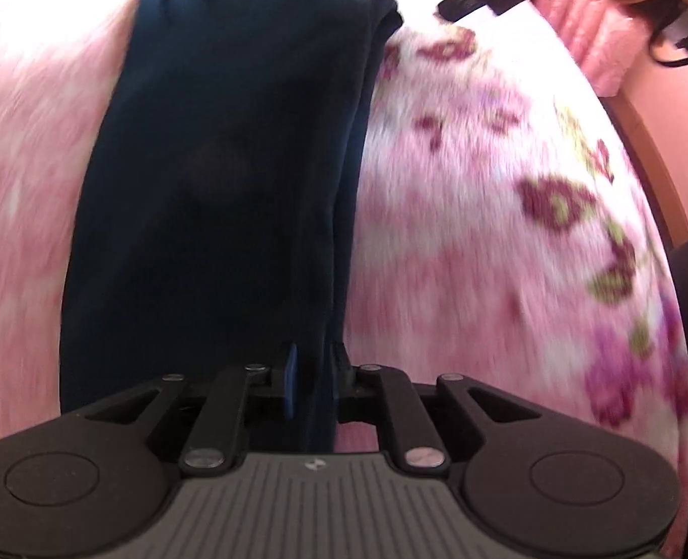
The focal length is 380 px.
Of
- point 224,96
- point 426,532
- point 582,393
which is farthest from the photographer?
point 224,96

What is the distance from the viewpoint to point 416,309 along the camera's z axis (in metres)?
0.201

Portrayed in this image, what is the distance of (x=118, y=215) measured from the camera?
0.227 metres

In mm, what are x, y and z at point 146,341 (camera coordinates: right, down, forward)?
(-119, 38, 201)

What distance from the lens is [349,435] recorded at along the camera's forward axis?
0.181 meters

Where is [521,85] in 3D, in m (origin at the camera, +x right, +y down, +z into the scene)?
(0.134, -0.142, 0.227)

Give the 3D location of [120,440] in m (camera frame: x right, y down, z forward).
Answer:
(-0.044, 0.033, 0.060)

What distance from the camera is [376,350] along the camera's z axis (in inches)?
7.84

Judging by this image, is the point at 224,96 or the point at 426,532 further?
the point at 224,96

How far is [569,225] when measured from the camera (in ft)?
0.660

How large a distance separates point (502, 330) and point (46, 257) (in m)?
0.348

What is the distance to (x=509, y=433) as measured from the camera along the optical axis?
0.068 meters

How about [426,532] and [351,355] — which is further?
[351,355]

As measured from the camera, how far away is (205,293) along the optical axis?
0.211 m

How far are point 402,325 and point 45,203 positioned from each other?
1.064 ft

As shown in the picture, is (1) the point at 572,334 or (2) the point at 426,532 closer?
(2) the point at 426,532

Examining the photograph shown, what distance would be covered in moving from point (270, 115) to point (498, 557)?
0.843 feet

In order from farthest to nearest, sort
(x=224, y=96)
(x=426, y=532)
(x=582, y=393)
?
(x=224, y=96), (x=582, y=393), (x=426, y=532)

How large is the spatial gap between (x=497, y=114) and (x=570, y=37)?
2.734 ft

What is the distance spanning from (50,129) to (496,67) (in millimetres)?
430

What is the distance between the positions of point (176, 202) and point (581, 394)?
0.903 feet

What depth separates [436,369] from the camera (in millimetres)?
193

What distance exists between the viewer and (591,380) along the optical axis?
17.9 centimetres
